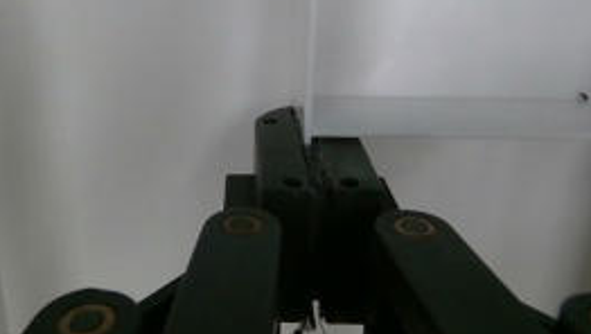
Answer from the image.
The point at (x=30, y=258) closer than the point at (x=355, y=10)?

No

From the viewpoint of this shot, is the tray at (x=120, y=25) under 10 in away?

Yes

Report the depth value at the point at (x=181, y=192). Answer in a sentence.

Judging by eye, the point at (x=181, y=192) is 7 in from the camera.

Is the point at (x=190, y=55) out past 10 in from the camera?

No

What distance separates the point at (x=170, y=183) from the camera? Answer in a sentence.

Relative to the camera, the point at (x=170, y=183) sits at a depth of 7 in.

